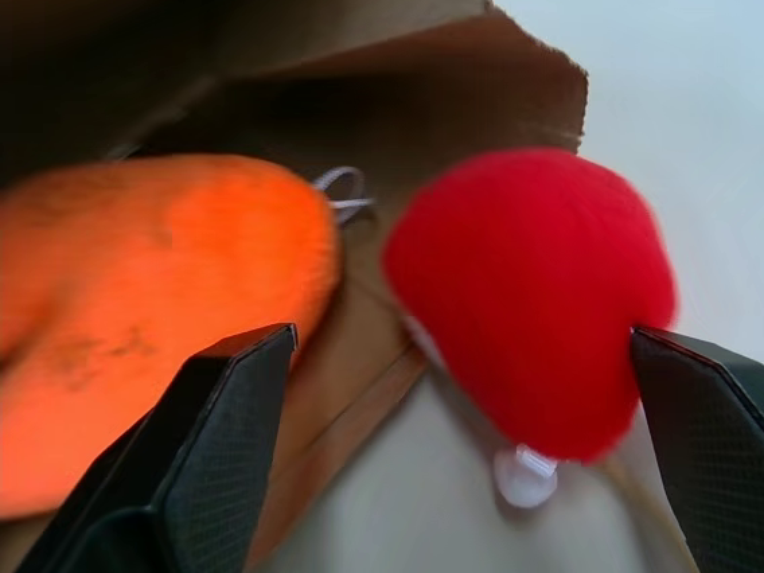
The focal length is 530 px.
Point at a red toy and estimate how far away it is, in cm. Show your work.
Pixel: (527, 261)
Opposite edges: (444, 365), (660, 242)
Span in the image = √((660 − 444)² + (365 − 242)²) = 249 px
Physical span ≈ 5.0 cm
Depth = focal length × physical span / span in the image = 530 × 5.0 / 249 = 10.6 cm
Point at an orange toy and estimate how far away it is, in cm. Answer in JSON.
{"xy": [139, 261], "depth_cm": 12.9}
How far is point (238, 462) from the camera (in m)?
0.072
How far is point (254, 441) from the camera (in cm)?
7.9
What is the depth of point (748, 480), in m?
0.065
